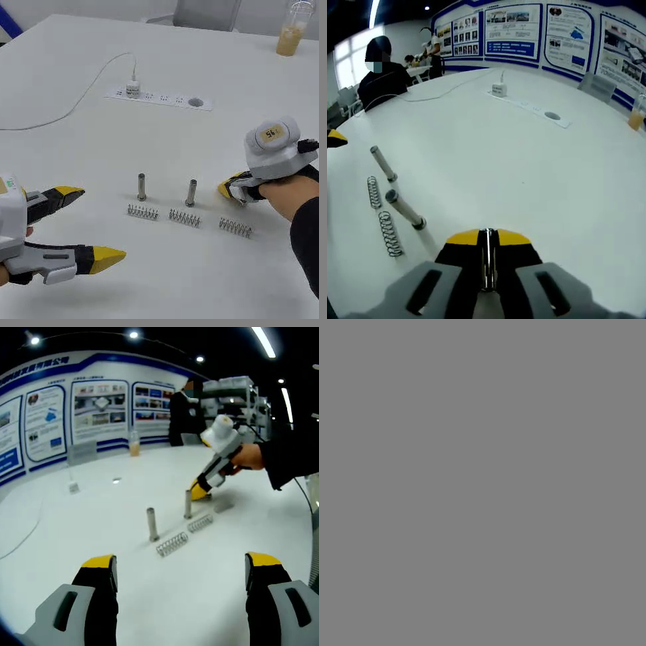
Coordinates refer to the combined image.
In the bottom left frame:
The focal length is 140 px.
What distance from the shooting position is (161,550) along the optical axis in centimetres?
19.6

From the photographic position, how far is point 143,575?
0.158m

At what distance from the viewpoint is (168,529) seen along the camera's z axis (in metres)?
0.245

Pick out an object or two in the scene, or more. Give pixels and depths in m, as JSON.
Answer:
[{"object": "pins", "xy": [153, 524], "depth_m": 0.208}]

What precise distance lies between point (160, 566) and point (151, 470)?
1.530 ft

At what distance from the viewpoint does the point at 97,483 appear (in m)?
0.495

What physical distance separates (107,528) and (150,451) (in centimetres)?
92.9

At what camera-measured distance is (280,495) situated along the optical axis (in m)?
0.311

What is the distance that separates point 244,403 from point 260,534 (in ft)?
10.196

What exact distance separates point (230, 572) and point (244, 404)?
3.195 meters

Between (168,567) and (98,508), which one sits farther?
(98,508)

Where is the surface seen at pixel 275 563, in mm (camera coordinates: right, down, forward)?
(80, 55, 63)

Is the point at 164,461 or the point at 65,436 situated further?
the point at 65,436

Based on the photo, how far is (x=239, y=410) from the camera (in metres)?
2.002

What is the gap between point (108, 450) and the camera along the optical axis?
2.139 m

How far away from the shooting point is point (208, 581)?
139 mm

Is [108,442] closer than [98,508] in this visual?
No

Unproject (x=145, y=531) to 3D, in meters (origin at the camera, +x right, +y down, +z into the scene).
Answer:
(-0.027, 0.080, 0.244)
